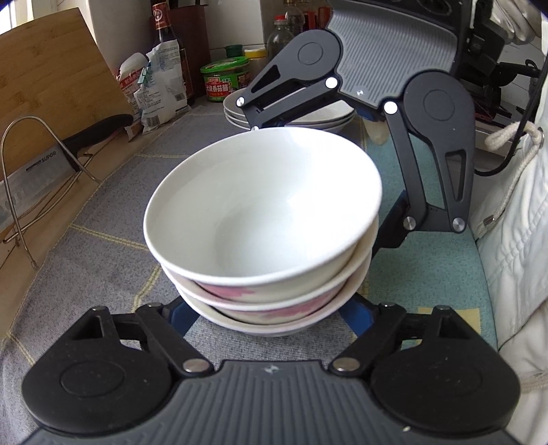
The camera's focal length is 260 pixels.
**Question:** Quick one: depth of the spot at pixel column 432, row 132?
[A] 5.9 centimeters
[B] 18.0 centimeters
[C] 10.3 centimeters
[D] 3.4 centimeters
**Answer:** C

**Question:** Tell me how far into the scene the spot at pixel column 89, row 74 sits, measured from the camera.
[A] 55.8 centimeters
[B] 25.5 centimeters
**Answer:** B

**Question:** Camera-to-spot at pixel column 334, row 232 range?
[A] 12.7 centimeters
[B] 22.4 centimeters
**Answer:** A

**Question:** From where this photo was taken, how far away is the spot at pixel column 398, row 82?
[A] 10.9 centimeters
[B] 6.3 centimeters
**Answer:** A

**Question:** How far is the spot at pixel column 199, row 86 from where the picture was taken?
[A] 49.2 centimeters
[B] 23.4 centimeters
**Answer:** A

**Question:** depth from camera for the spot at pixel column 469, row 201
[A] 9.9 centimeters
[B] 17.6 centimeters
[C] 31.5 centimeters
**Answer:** A

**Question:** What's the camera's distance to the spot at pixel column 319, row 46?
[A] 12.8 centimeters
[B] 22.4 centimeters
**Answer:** A

